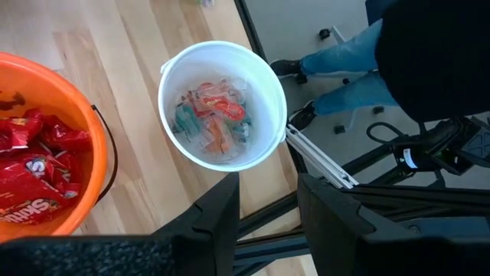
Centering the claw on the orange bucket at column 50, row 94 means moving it 191 mm to the left and 18 mm up.
